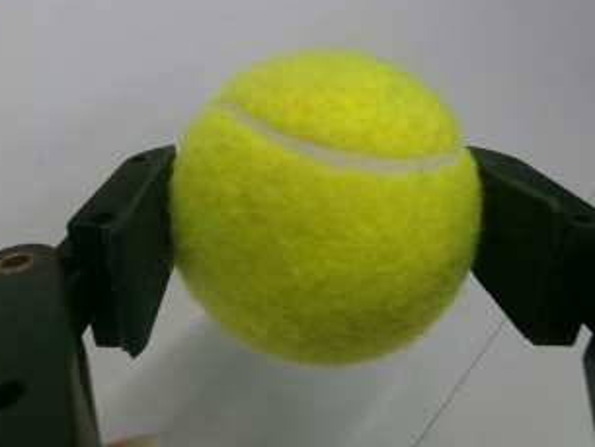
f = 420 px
Operator: I'd like to know the width of the ball at pixel (326,207).
Robot: About 6.9 cm.
